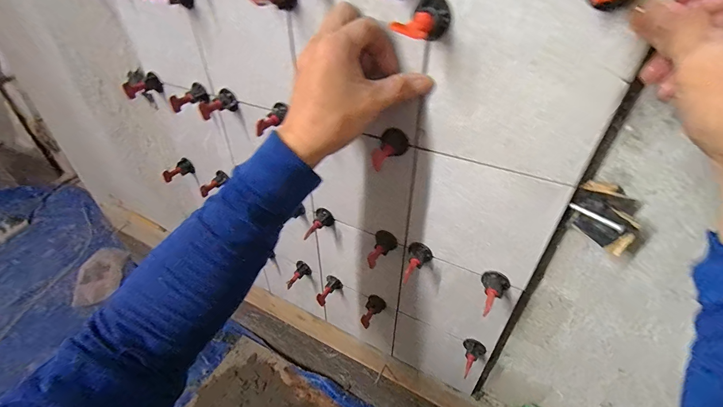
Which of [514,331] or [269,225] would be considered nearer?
[269,225]

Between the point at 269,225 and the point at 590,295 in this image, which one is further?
the point at 590,295

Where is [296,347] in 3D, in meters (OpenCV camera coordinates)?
(-0.174, 0.389, 0.878)

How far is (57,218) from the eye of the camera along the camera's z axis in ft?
4.869

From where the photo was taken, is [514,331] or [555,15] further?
[514,331]

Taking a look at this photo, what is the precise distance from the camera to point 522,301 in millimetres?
413

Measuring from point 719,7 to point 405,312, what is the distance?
18.41 inches

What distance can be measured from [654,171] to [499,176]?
11.8 cm

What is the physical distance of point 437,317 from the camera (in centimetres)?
49.2

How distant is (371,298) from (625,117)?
41.6 cm

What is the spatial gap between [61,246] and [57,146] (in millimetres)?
571

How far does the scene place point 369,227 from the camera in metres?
0.448

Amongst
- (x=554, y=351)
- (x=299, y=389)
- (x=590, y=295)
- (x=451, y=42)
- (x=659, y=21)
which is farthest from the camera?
(x=299, y=389)

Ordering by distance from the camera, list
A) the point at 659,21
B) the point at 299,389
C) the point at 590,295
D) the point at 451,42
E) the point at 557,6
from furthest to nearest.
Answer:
the point at 299,389 > the point at 590,295 > the point at 451,42 > the point at 557,6 > the point at 659,21

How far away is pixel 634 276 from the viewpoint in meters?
0.327

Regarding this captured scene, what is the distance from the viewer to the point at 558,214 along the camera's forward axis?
30.8cm

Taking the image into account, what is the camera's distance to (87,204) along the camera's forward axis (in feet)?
5.059

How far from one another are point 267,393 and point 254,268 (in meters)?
0.786

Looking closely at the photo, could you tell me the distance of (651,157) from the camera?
267 millimetres

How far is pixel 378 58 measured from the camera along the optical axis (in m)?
0.293

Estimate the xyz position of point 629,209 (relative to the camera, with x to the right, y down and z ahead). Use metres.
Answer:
(0.237, 0.005, 0.289)

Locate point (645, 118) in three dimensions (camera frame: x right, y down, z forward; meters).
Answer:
(0.220, -0.066, 0.253)

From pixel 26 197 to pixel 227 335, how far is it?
1306mm
